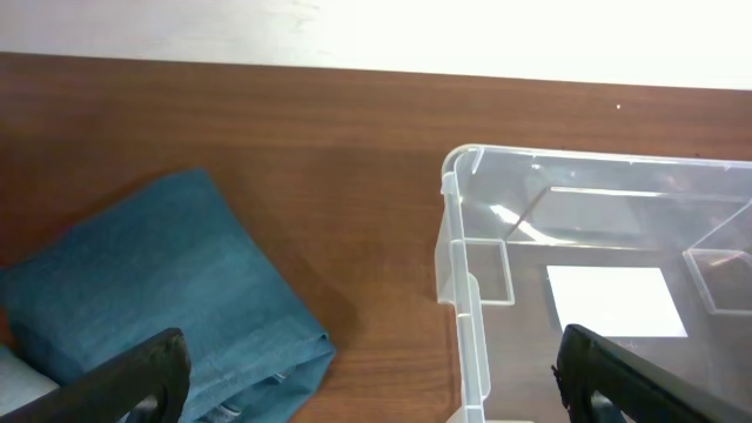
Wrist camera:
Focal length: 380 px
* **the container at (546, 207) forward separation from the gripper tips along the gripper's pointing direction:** 10.0in.
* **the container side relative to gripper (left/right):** Right.
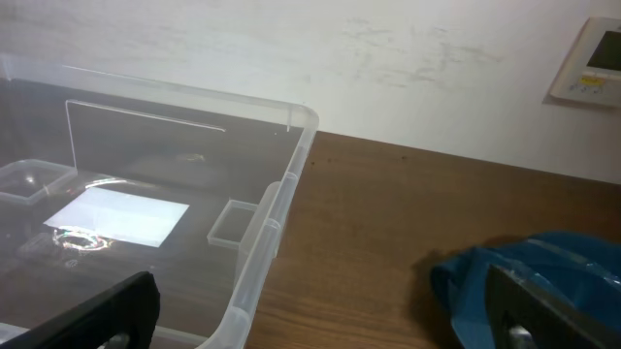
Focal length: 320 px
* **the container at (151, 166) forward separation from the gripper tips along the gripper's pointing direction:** 11.0in.
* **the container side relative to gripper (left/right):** Left.
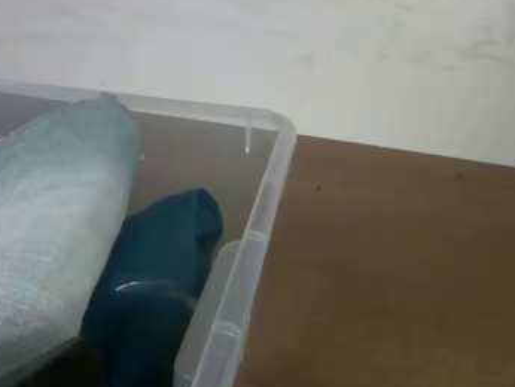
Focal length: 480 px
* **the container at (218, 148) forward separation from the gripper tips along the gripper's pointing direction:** 10.1in.
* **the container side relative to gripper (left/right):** Left.
